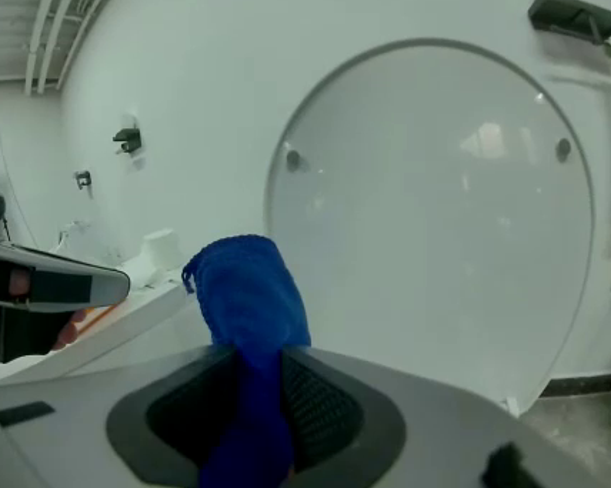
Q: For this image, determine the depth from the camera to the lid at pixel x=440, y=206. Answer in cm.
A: 18.8cm
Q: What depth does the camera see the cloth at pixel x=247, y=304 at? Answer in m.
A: 0.105m
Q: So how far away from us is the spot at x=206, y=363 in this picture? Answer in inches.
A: 3.0in
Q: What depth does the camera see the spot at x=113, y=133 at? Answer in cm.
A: 97.1cm
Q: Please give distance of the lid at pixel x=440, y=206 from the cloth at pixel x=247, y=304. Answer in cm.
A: 18.6cm
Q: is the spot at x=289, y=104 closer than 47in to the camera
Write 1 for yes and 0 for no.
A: 1
